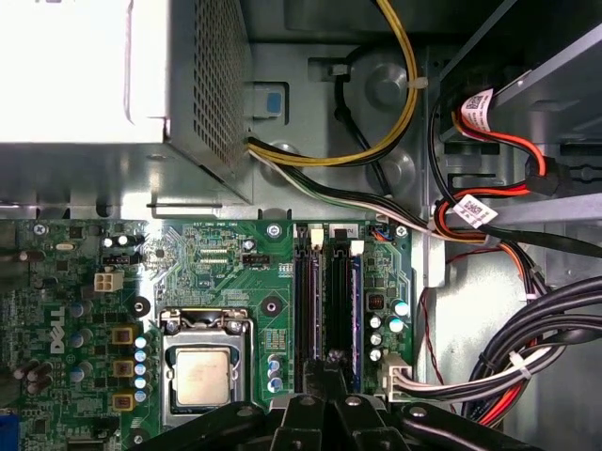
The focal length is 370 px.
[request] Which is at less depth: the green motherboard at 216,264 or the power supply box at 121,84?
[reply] The power supply box.
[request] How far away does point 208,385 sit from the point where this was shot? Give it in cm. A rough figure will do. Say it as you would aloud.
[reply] Twenty-one centimetres.
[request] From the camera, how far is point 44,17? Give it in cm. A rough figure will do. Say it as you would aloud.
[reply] Seven centimetres.
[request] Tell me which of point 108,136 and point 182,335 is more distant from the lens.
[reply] Point 182,335.
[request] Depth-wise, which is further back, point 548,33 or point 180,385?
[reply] Point 180,385.
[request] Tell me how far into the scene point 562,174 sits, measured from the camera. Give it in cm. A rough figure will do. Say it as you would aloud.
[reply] Fourteen centimetres.
